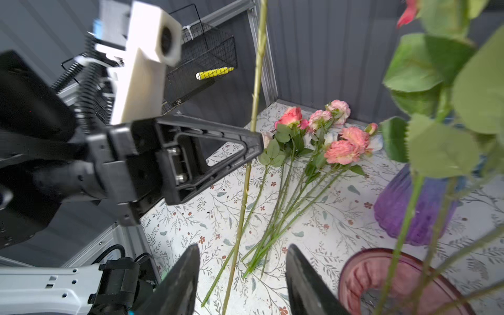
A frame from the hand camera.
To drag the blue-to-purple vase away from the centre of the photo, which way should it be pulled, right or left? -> Right
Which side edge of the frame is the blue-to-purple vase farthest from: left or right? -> Left
